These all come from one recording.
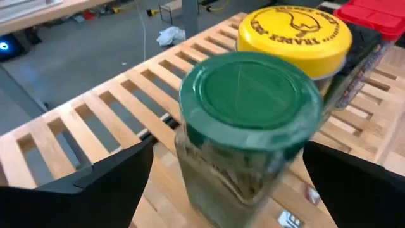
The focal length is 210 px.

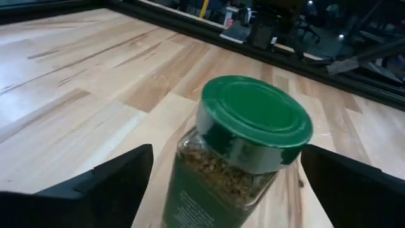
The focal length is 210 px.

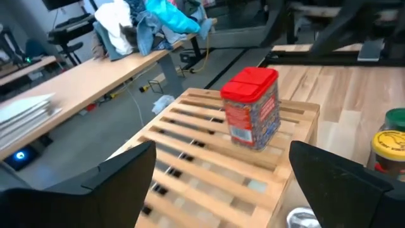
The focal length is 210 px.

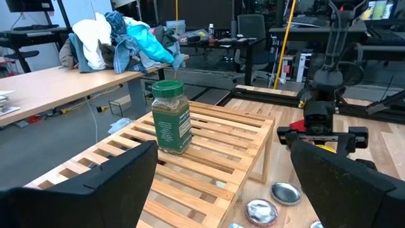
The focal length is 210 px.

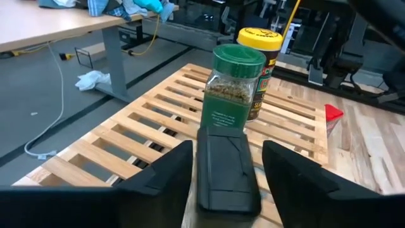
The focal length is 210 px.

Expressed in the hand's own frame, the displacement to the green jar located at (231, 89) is 1.2 cm to the right, 1.8 cm up and 7.3 cm forward.
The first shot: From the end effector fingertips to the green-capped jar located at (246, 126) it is 5.6 cm.
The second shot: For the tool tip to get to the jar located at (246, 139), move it 0.4 cm to the right, 2.4 cm up and 3.4 cm back.
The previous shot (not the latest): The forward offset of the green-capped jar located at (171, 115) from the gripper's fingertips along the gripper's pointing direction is 17.2 cm.
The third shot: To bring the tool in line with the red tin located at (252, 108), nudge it right.
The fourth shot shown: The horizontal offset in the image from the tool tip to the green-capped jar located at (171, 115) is 5.6 cm to the left.
